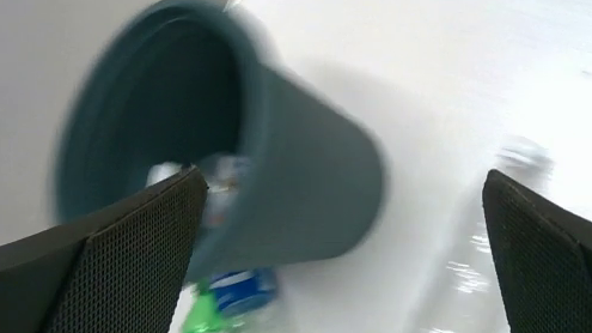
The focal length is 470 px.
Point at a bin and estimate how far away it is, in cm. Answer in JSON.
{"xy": [304, 177], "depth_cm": 35.4}
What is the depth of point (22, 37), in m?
0.572
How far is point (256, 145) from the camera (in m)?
0.291
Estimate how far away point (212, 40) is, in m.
0.397
